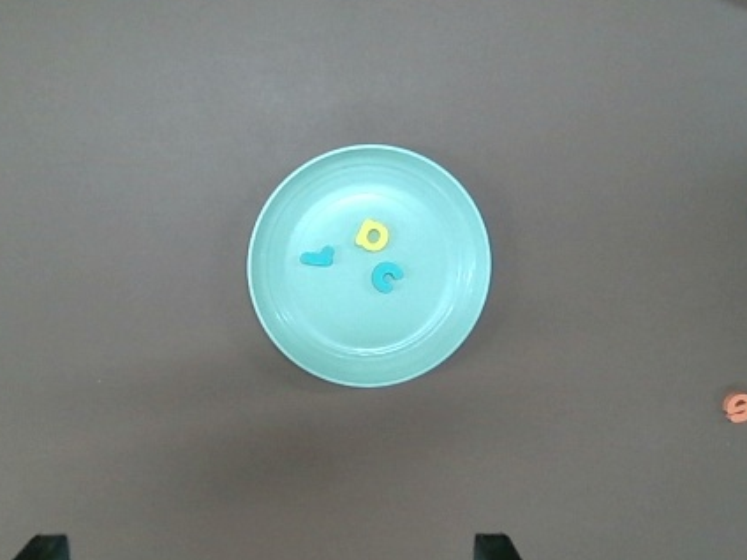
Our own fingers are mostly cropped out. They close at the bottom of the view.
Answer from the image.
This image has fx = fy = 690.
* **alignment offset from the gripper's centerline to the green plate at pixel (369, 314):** right by 5.3cm, up by 0.6cm
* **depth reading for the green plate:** 57.7cm
